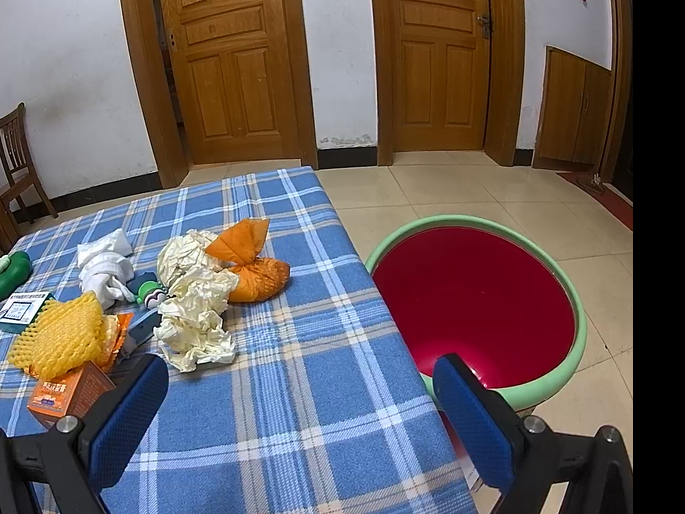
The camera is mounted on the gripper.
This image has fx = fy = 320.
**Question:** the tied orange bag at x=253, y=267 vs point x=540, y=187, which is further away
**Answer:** point x=540, y=187

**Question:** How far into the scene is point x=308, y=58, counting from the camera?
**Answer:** roughly 4.8 ft

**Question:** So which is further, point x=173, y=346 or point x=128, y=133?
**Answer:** point x=128, y=133

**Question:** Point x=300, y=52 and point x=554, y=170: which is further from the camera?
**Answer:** point x=554, y=170

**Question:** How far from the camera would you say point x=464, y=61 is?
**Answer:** roughly 5.5 ft

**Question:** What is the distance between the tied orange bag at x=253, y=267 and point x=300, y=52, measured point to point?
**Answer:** roughly 5.2 ft

